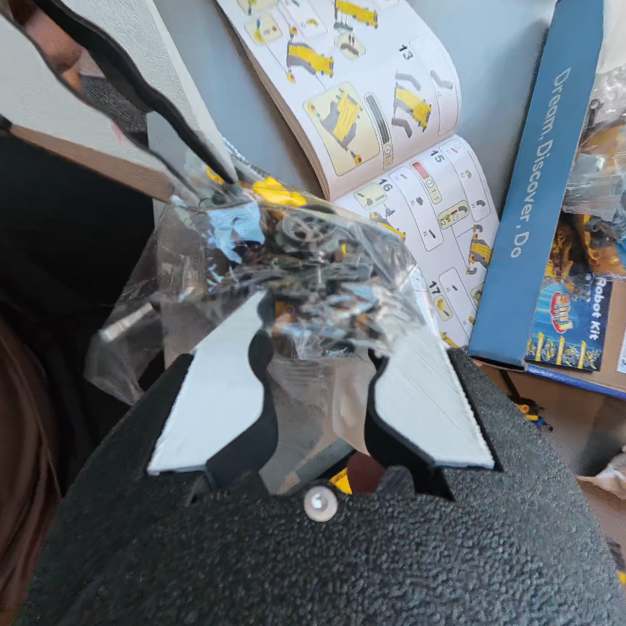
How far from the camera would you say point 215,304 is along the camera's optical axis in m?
0.13

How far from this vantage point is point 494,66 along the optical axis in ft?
0.81

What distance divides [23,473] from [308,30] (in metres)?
0.39

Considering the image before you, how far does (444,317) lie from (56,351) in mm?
346

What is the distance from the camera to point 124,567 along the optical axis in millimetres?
44

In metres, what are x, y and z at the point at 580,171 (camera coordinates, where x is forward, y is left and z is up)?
(0.196, -0.186, 0.097)

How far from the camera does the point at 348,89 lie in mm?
200

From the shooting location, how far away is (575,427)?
26.8cm

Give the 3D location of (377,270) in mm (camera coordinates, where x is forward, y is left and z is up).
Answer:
(115, -26, 17)

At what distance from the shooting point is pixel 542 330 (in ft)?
0.82

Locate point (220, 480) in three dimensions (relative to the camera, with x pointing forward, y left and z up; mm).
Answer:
(64, 20, -37)

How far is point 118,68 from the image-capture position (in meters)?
0.12

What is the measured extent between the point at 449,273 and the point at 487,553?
226 mm

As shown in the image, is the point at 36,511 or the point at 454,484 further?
the point at 36,511

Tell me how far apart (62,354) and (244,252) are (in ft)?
0.82

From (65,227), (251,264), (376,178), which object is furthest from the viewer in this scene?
(65,227)

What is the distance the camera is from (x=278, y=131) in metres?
0.22

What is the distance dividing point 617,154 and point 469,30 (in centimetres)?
18.4

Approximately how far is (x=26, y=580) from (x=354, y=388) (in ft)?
1.11

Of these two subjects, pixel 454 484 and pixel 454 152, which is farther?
pixel 454 152

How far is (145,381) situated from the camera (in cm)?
25.1

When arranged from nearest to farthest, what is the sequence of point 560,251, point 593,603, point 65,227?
point 593,603
point 560,251
point 65,227

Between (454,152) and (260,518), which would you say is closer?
(260,518)
